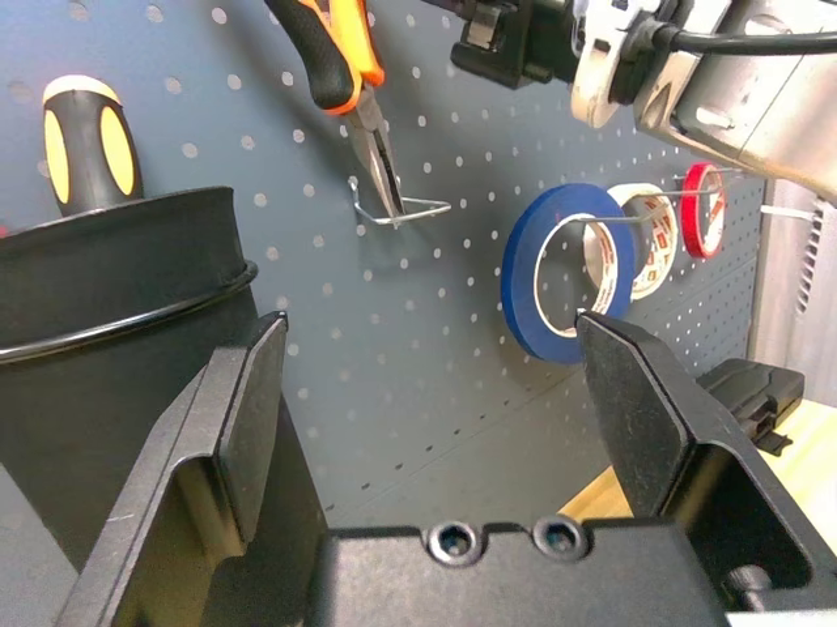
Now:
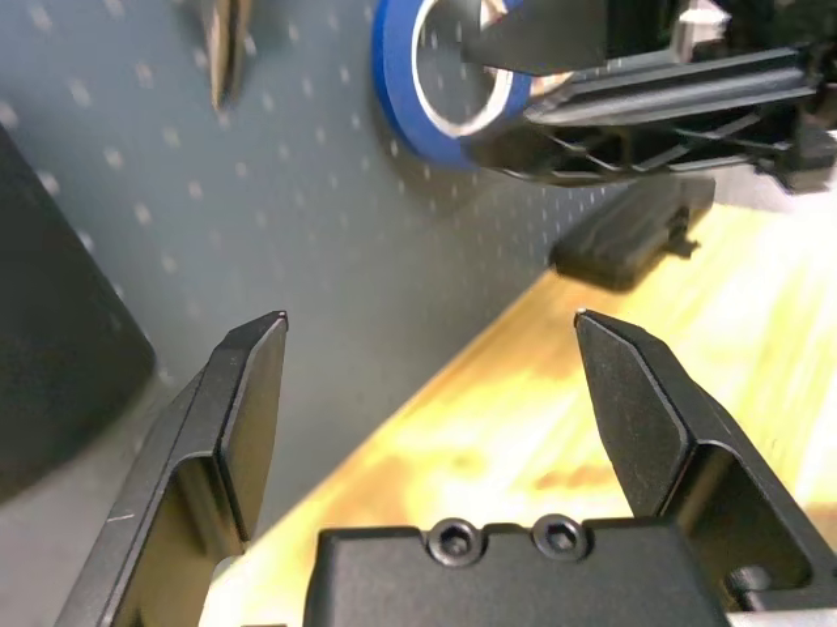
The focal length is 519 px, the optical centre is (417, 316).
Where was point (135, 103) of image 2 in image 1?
[316, 307]
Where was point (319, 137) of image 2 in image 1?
[444, 330]
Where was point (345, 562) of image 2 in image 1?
on the gripper
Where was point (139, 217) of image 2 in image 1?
[299, 395]
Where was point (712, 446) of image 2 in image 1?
on the gripper
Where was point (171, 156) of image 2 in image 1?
[332, 346]
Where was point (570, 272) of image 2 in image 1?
hidden
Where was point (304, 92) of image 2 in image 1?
[438, 295]
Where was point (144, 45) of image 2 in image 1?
[332, 265]
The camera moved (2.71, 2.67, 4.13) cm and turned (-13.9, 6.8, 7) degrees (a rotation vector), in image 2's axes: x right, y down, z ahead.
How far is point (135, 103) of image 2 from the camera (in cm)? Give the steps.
Match in image 1: (316, 307)
Lens distortion: small
Corrected for the turn = (316, 307) rotated by (13.9, -6.8, -7) degrees = (237, 193)
Parallax in x = 237 - 135 = 102 px
Pixels from centre = 237 - 417 = -180 px
Depth = (focal length * move right - pixels from centre * move ahead) / parallax = (519 * 2.71 - (-180) * 4.13) / 102 = (1406.49 - (-743.4)) / 102 = 2149.89 / 102 = 21.1 cm
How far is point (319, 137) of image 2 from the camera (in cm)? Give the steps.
Match in image 1: (444, 330)
Lens distortion: small
Corrected for the turn = (444, 330) rotated by (13.9, -6.8, -7) degrees = (376, 203)
Parallax in y = 203 - 137 = 66 px
Pixels from centre = 203 - 316 = -113 px
Depth = (focal length * move down - pixels from centre * move ahead) / parallax = (519 * 2.67 - (-113) * 4.13) / 66 = (1385.73 - (-466.69)) / 66 = 1852.42 / 66 = 28.1 cm
